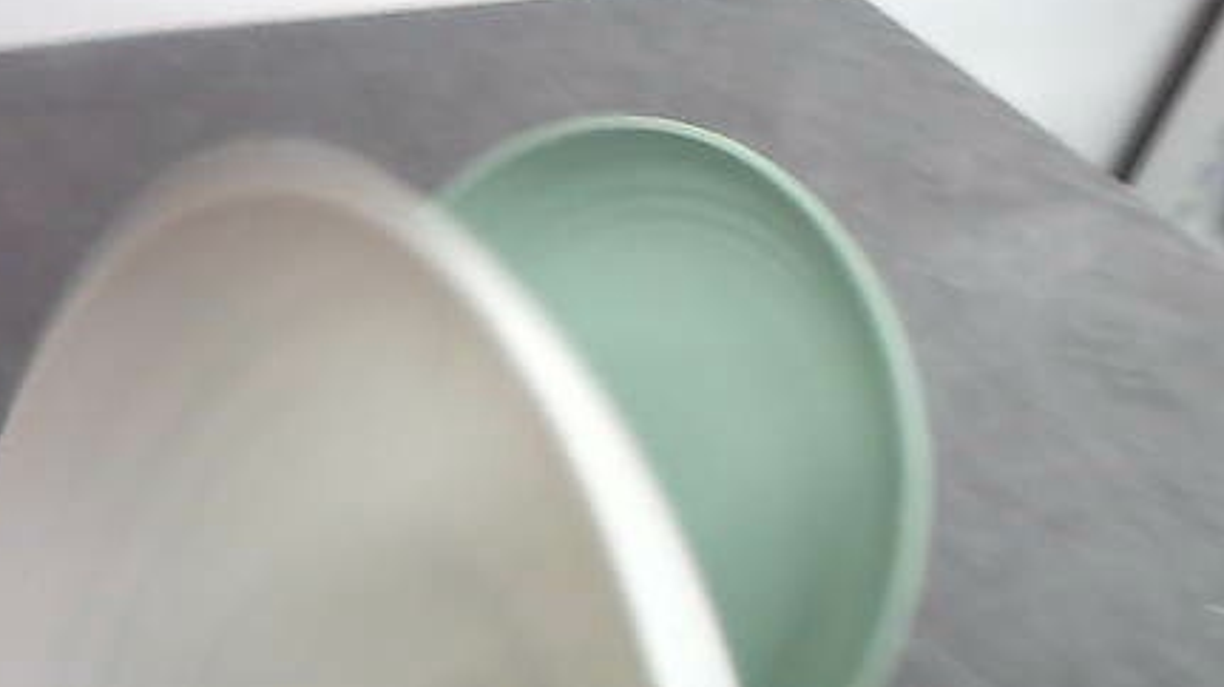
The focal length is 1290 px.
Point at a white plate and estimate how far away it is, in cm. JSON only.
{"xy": [333, 668], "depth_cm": 17.9}
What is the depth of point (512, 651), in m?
0.163
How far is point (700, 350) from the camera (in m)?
0.361
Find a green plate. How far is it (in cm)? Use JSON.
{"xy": [736, 325], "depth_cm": 35.2}
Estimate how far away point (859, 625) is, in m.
0.317
